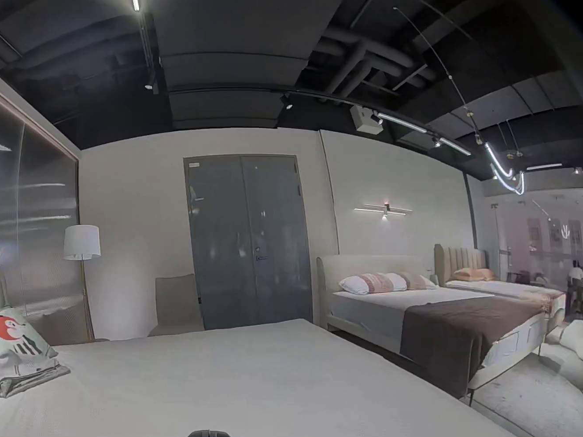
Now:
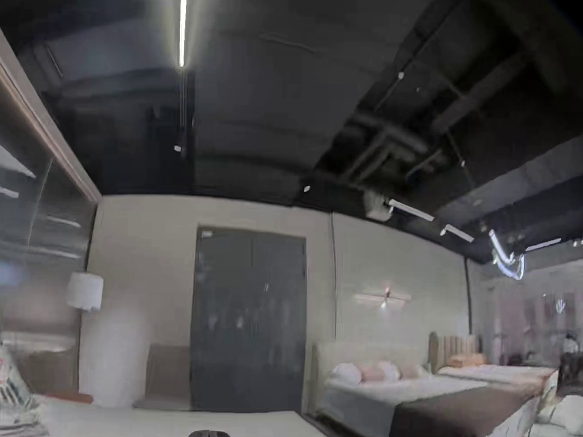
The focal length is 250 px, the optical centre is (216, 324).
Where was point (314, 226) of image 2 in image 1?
[303, 144]
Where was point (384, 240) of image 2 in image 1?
[377, 153]
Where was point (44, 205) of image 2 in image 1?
[25, 174]
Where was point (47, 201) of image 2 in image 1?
[27, 169]
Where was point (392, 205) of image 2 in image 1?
[382, 118]
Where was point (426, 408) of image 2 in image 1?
[435, 311]
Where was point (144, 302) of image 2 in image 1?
[143, 243]
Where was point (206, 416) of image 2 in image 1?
[219, 334]
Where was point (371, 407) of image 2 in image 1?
[381, 313]
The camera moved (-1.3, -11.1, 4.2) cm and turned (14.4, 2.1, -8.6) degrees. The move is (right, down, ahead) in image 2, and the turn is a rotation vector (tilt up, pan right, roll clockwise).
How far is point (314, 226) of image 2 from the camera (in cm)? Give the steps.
Match in image 1: (303, 144)
Lens distortion: too large to triangulate
Depth ≈ 316.0 cm
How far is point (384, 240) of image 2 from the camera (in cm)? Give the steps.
Match in image 1: (377, 153)
Lens distortion: too large to triangulate
Depth ≈ 323.2 cm
